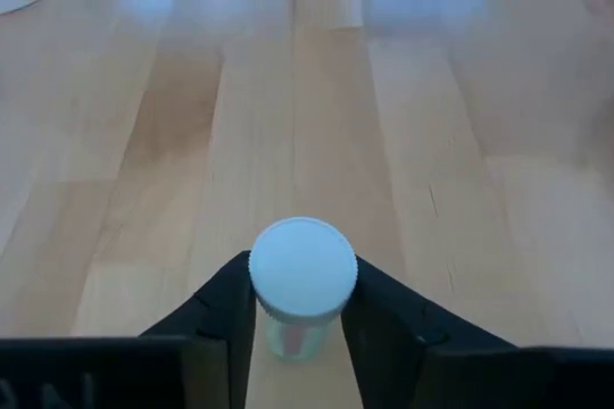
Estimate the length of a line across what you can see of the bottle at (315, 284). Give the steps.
True span ≈ 2.4 cm
Endpoints: (258, 299), (356, 274)
Apparent span = √((356 - 258)² + (299 - 274)²) = 101 px
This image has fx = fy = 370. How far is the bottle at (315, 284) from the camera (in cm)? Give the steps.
Distance from the camera = focal length × true span / apparent span = 370 × 2.4 / 101 = 8.8 cm
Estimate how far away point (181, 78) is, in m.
0.236
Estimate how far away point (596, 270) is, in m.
0.148
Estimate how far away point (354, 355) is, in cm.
9.1
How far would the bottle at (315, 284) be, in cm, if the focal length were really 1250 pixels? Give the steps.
Distance from the camera = focal length × true span / apparent span = 1250 × 2.4 / 101 = 29.7 cm
